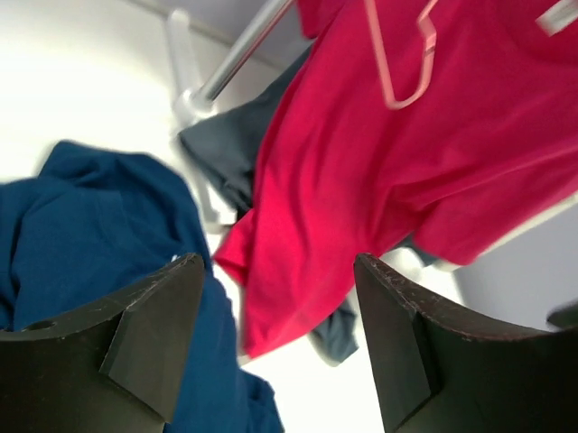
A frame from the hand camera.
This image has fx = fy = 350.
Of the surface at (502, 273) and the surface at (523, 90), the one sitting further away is the surface at (502, 273).
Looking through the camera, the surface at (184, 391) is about 284mm away.
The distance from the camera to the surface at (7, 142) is 346mm.
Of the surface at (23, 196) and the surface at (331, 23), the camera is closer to the surface at (23, 196).
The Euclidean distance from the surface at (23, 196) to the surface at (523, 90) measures 521mm.
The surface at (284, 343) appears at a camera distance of 428mm.
